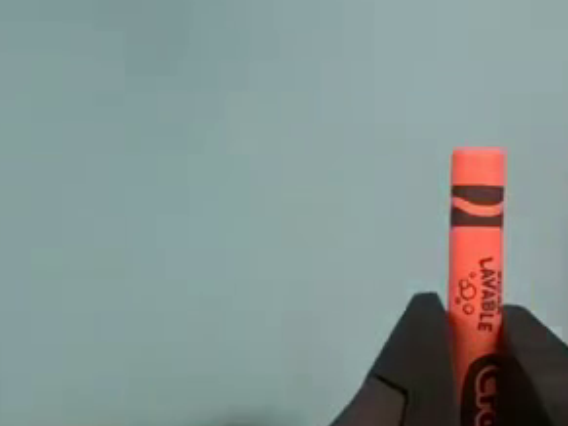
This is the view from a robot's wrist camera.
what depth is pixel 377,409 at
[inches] 2.7 inches
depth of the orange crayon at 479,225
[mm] 90 millimeters
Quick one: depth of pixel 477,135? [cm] 26.4 centimeters
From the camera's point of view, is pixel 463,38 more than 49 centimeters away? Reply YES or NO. NO
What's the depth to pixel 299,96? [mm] 273 millimeters
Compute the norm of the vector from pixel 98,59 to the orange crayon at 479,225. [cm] 22.8 centimeters
